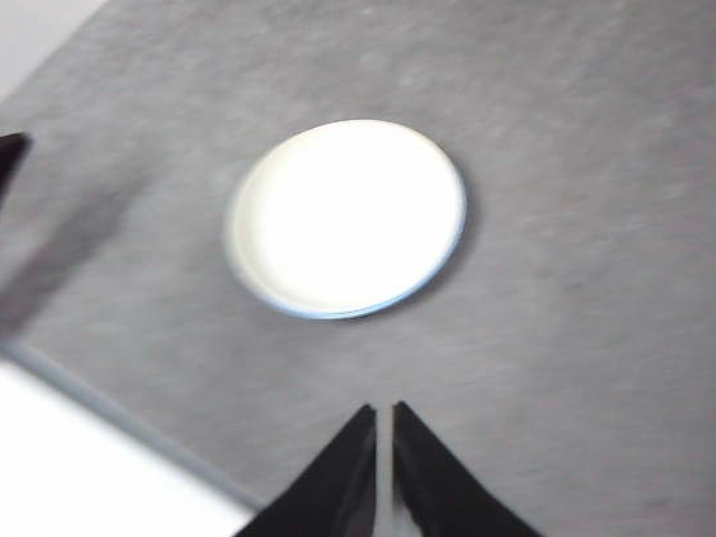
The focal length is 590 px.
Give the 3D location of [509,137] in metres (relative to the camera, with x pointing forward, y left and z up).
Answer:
(0.550, -0.143, 0.123)

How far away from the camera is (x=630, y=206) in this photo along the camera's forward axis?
47.9cm

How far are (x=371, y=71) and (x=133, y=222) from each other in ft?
0.979

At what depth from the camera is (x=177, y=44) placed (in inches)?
29.84

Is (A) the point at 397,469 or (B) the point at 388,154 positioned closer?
(A) the point at 397,469

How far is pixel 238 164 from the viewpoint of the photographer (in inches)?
24.51

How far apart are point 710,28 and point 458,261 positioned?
0.342 m

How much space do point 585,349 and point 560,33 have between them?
0.351 meters

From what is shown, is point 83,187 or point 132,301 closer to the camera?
point 132,301

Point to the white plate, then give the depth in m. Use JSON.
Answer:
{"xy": [346, 217], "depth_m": 0.534}

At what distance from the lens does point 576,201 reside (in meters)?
0.495

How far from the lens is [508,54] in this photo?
60.6 cm

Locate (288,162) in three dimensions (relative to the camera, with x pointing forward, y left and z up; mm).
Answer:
(578, 68, 103)

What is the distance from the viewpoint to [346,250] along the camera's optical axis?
0.513m

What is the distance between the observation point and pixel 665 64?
547mm

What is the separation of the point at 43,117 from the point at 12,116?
2.06 inches

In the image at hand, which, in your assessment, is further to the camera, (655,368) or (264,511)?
(655,368)

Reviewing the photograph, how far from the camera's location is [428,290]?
1.596ft
